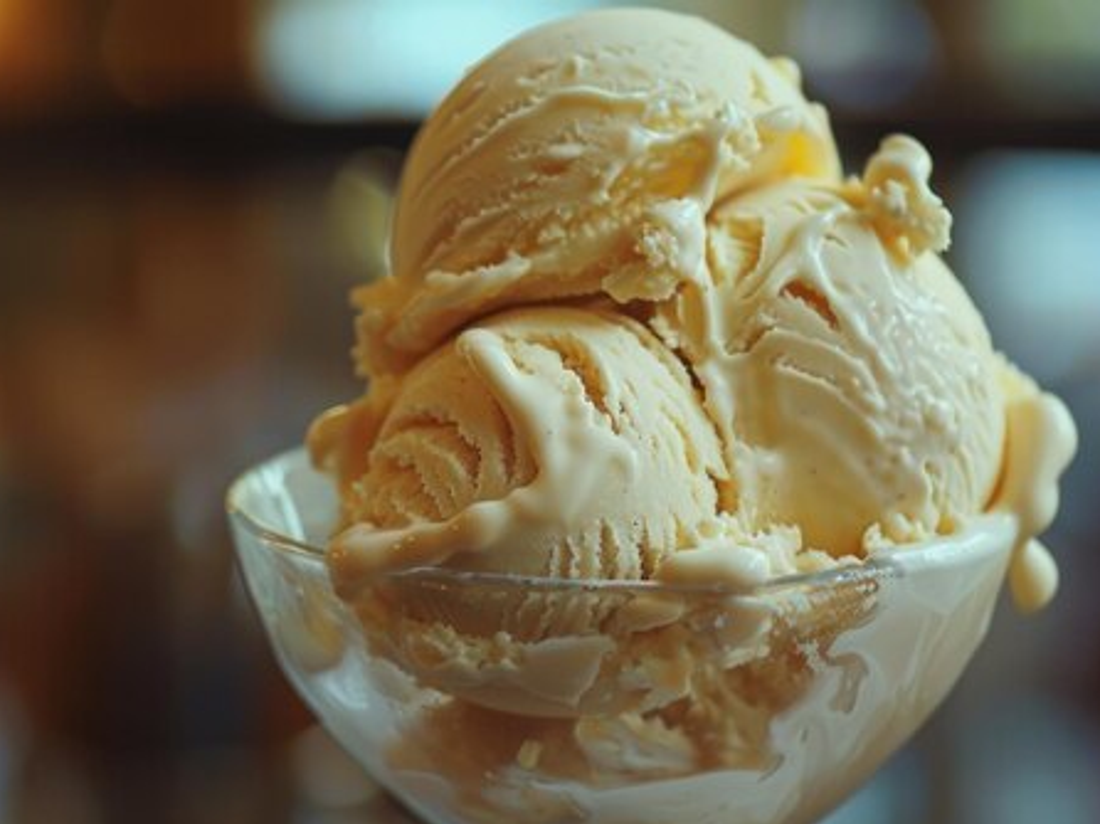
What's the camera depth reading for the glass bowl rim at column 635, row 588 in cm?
38.4

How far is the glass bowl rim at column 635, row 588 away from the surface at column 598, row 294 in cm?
6.5

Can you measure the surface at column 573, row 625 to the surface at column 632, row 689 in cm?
1.3

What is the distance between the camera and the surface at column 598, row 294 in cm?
43.6

